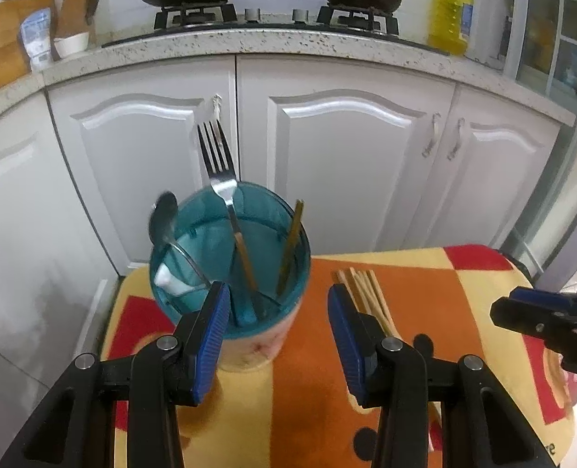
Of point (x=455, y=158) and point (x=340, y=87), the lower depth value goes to point (x=340, y=87).
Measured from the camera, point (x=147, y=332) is 27.3 cm away.
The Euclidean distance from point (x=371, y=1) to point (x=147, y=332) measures 81.1 cm.
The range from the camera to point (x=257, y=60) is 42.9 cm.
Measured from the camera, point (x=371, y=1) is 50.3 cm away.
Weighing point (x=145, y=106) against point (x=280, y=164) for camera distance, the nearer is point (x=145, y=106).
